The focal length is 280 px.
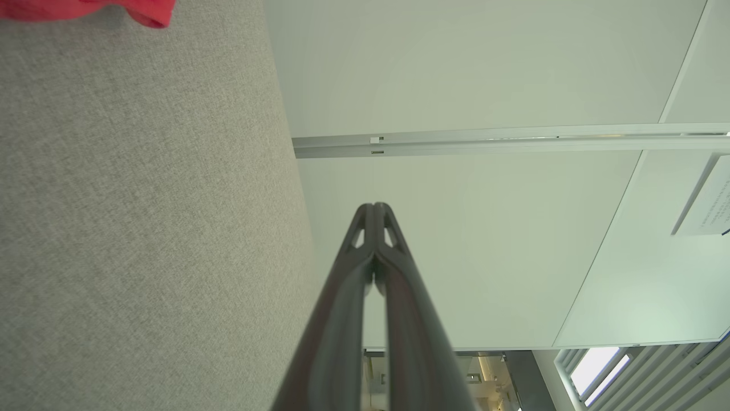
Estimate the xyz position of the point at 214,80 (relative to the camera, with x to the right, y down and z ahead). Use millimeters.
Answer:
(-128, -96, 232)

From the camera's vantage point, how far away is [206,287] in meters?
0.214

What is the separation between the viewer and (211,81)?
227 mm

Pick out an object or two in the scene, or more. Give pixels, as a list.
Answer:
- garment (153, 11)

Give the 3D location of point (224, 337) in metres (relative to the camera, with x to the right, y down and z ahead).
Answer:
(-0.122, 0.124, 0.235)

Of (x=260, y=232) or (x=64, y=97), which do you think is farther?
(x=260, y=232)

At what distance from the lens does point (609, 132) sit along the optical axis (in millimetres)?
735

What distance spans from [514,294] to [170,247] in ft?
4.101

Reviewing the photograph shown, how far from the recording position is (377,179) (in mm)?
850

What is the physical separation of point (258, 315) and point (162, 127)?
20.8cm

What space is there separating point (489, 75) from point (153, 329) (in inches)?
29.99

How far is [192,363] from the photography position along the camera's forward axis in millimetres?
198

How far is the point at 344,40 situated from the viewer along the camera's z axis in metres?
0.643

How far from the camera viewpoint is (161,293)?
17.4 centimetres

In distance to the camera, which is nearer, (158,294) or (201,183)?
(158,294)

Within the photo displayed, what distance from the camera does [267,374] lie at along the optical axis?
0.308 m

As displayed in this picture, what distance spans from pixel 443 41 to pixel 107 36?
0.646 metres

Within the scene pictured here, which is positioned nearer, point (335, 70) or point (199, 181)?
point (199, 181)
